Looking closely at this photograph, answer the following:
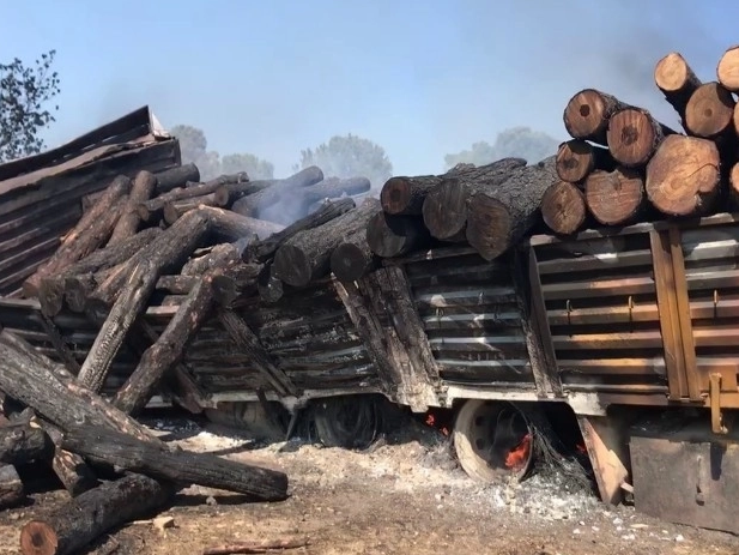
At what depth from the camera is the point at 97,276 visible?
9.14m

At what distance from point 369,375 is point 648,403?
269cm

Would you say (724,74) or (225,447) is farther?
(225,447)

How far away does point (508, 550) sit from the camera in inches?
213

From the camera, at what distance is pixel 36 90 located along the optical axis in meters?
20.4

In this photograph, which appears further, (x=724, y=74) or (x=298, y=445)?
(x=298, y=445)

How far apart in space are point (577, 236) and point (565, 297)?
46cm

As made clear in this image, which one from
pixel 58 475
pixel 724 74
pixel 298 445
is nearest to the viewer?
pixel 724 74

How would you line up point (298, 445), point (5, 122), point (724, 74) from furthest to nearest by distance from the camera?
point (5, 122) > point (298, 445) > point (724, 74)

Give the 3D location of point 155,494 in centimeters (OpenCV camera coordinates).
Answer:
(-166, 168, 629)

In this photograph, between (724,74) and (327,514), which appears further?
(327,514)

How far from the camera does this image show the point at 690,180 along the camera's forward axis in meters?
4.97

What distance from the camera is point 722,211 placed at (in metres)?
5.08

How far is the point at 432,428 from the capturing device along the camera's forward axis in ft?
25.8

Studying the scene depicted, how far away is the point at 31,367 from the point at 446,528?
4309mm

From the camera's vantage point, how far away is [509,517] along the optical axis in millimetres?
6138

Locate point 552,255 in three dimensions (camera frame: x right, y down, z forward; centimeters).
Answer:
(131, -15, 575)

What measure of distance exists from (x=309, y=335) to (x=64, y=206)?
5.18 m

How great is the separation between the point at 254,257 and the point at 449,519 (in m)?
2.90

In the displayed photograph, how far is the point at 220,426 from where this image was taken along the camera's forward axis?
9835mm

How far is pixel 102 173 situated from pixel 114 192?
595 mm

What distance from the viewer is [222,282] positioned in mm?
7766

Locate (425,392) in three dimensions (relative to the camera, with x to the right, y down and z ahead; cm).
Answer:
(49, 100, 707)
